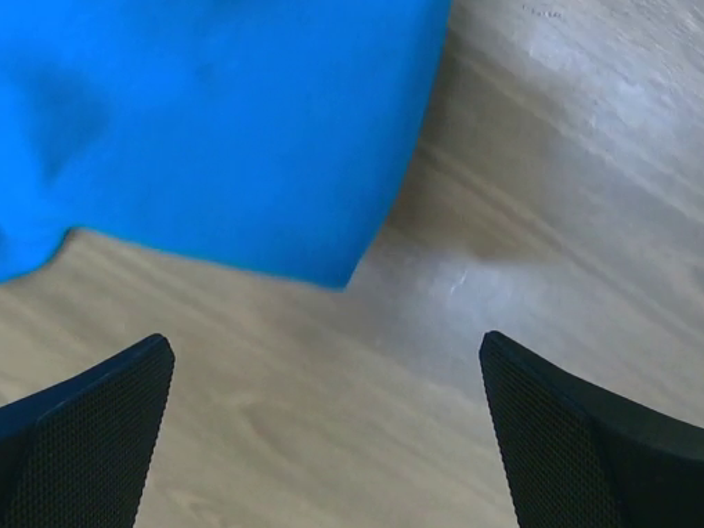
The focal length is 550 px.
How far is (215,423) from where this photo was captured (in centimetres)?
22.4

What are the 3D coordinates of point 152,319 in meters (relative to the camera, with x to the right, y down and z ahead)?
(-0.077, 0.022, 0.209)

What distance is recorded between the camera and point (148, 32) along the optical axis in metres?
0.13

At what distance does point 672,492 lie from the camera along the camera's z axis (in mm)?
63

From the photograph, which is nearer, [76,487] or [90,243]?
[76,487]

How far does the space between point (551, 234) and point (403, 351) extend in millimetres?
64

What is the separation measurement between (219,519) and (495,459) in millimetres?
131

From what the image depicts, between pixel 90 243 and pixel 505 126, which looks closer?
pixel 505 126

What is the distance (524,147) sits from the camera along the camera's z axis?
159 millimetres

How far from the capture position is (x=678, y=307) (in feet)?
0.56

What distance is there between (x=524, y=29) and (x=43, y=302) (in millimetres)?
198

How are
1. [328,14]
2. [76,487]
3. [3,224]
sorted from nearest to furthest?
[76,487] < [328,14] < [3,224]

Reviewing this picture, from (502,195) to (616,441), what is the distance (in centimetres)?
10.0

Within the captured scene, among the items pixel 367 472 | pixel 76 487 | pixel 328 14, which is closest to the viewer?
pixel 76 487

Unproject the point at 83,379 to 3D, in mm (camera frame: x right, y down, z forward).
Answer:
(-55, 24, 109)

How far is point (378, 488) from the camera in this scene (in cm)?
22.2

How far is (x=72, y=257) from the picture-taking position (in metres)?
0.20

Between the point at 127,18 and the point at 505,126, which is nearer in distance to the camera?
the point at 127,18

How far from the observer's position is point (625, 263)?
167 mm

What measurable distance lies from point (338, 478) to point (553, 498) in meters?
0.14

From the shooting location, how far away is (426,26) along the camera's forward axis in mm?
125

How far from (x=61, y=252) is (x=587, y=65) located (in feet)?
0.62

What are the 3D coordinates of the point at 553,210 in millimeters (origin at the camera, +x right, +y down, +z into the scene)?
(60, -16, 164)
